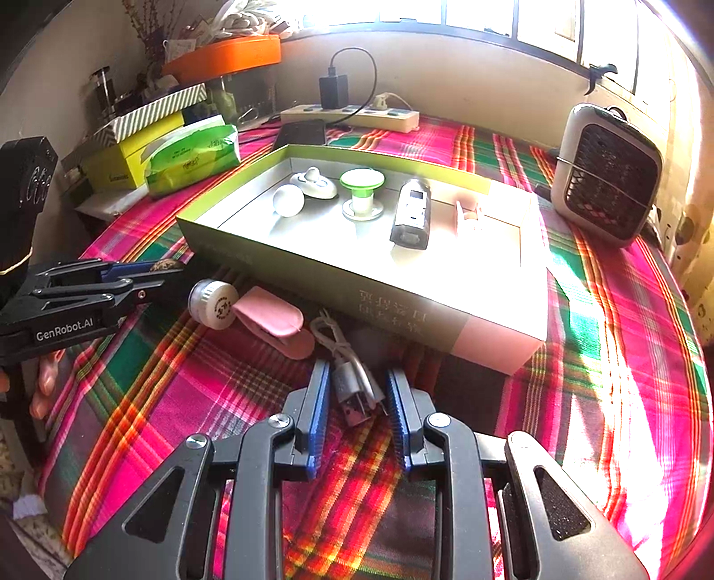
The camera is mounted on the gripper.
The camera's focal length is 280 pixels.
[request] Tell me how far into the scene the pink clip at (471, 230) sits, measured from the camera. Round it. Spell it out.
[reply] seventeen centimetres
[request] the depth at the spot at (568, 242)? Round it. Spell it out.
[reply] twenty centimetres
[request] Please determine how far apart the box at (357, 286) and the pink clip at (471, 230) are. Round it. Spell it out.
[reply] ten centimetres
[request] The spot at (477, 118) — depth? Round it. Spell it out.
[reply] forty-three centimetres
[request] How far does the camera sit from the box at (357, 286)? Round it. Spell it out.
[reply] thirteen centimetres
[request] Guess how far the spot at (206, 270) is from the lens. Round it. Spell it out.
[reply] eighteen centimetres
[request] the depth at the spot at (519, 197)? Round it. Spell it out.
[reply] eighteen centimetres
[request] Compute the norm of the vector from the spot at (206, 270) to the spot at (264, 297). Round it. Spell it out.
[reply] eight centimetres
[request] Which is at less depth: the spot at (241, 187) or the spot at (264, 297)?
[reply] the spot at (264, 297)
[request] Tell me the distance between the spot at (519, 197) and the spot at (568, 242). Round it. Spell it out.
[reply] eight centimetres
